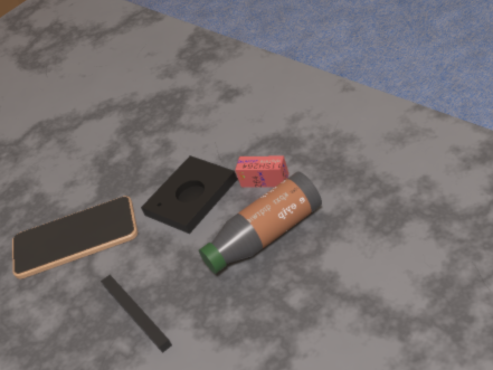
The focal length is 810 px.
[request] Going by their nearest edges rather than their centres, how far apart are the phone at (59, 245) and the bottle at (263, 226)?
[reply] 10.3 cm
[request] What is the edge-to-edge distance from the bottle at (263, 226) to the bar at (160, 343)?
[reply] 7.8 cm
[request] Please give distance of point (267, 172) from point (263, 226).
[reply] 9.2 cm
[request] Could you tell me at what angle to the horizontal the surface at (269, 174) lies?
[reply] 88 degrees
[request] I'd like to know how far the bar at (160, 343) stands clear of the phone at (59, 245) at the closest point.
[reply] 4.8 cm
